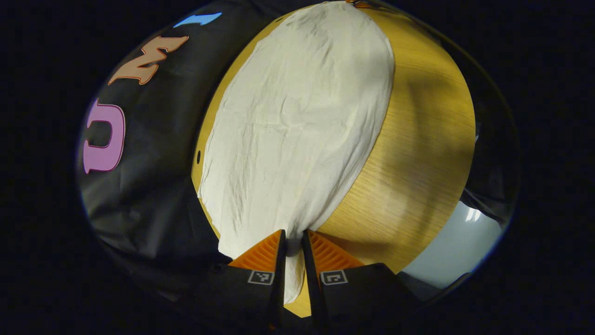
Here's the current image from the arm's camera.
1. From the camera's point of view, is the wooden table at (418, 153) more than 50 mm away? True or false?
True.
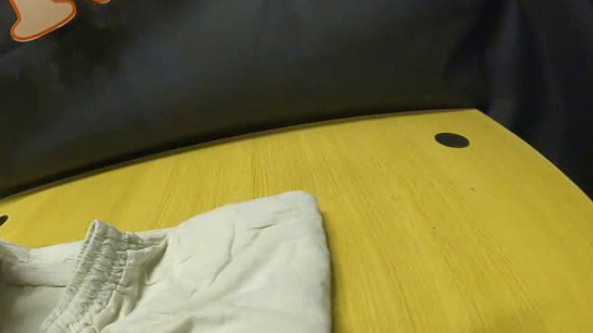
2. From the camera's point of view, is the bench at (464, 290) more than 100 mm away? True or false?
True.
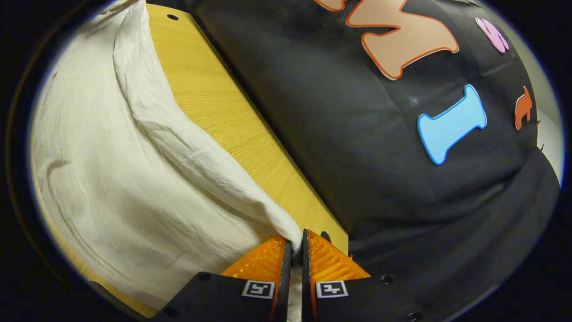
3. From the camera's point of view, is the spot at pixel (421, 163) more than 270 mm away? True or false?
True.
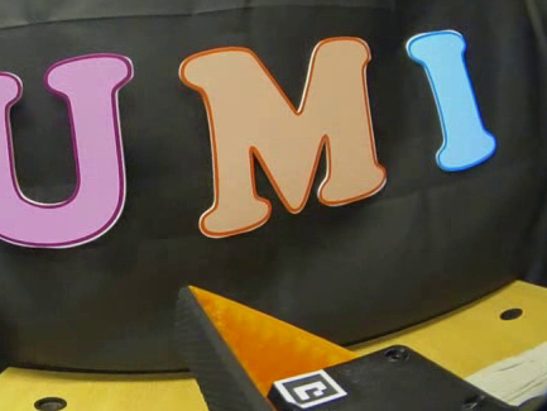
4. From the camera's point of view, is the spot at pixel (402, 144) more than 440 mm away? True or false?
True.
